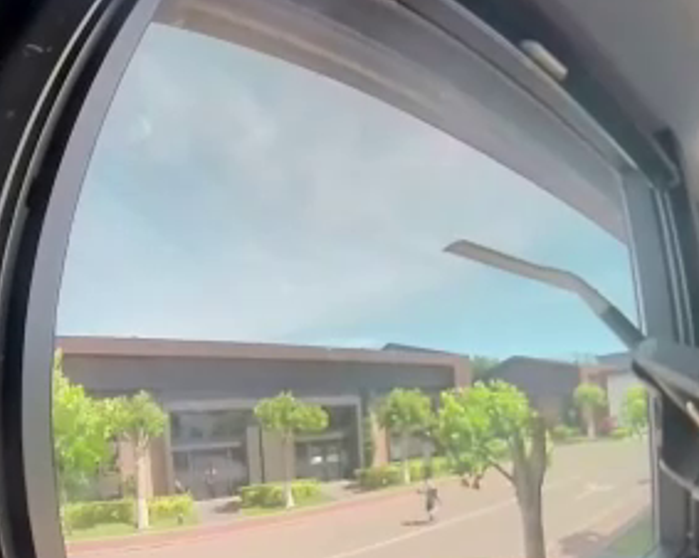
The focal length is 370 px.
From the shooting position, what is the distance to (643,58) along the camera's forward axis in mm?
514

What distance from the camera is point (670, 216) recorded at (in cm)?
53.2

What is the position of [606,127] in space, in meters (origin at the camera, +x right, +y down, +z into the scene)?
(0.359, -0.256, 0.486)

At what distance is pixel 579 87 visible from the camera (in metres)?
0.445

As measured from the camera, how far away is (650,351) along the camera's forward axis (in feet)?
0.785

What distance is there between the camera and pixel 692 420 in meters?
0.206

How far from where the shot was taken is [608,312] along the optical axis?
306 mm

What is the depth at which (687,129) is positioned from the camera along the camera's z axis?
61.4 centimetres

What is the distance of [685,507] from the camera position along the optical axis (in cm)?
36.9

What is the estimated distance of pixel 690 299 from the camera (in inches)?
18.67
